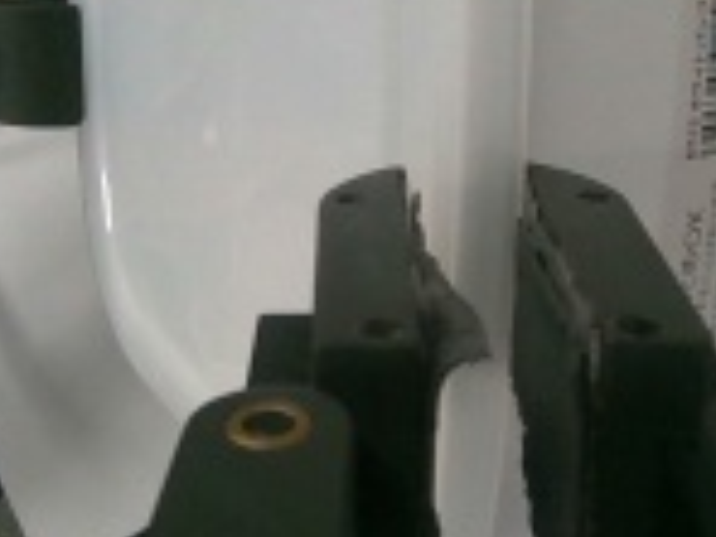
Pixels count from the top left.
Between point x=118, y=229 and point x=21, y=341, the one lying at greater depth is point x=21, y=341.
Taking depth into account, point x=665, y=162 and point x=21, y=341 are 0.322 m apart.
Point x=486, y=399 sits 0.110 m from the camera.
Comparing point x=389, y=253 with point x=21, y=36, the nearer to the camera is point x=389, y=253.
Looking through the camera, point x=665, y=162 is about 0.132 m away.
The range from the camera to point x=162, y=273 is 0.195 m.
Point x=486, y=399 and point x=21, y=36 sit about 0.129 m from each other.
